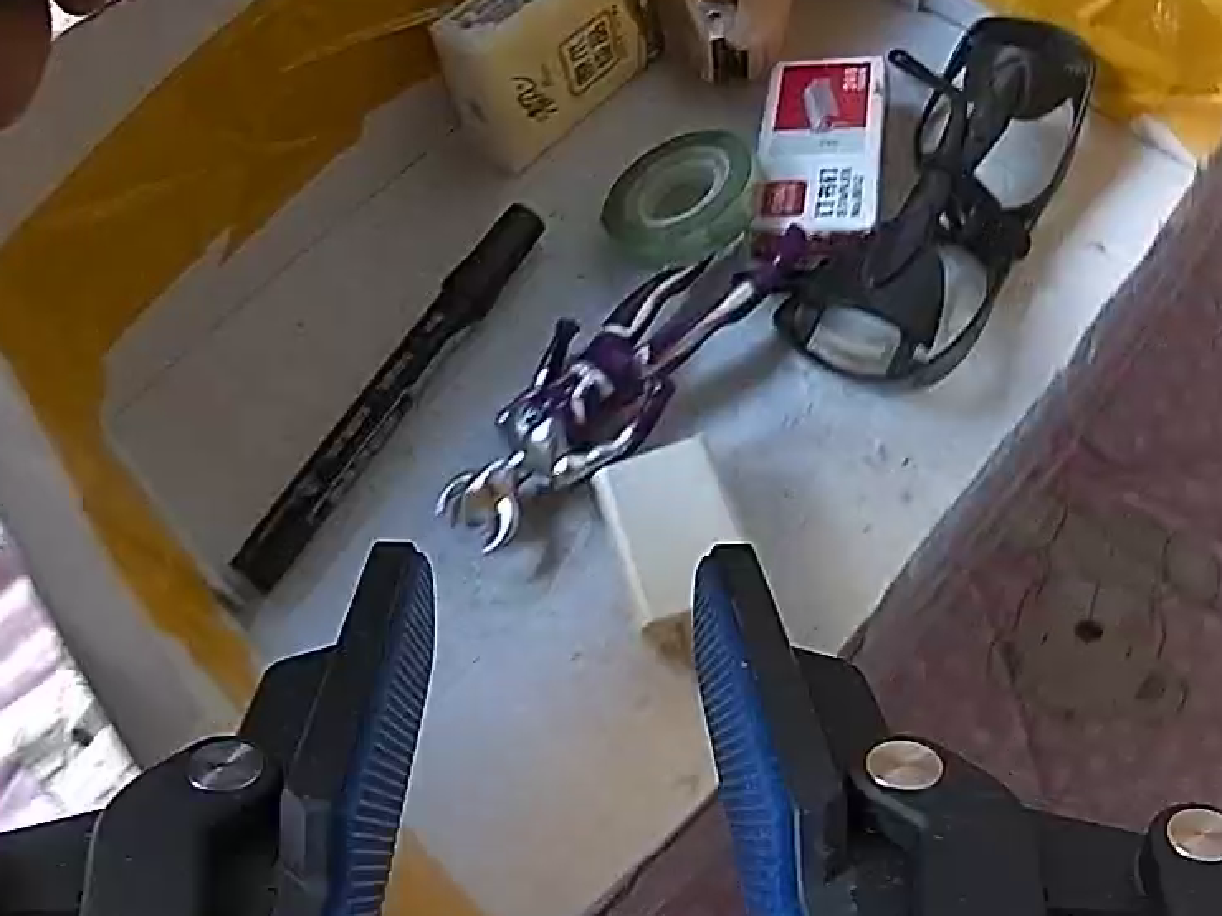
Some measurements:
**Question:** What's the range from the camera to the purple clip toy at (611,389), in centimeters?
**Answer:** Roughly 25.8 centimeters from the viewpoint.

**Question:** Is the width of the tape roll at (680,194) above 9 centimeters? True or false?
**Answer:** false

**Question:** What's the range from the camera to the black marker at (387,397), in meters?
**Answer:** Looks like 0.275 meters.

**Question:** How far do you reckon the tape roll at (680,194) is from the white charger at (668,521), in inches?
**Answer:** Roughly 4.0 inches.

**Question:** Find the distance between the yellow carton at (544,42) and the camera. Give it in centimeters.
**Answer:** Close to 29.8 centimeters.

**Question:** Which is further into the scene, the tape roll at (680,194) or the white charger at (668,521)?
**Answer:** The more distant is the tape roll.

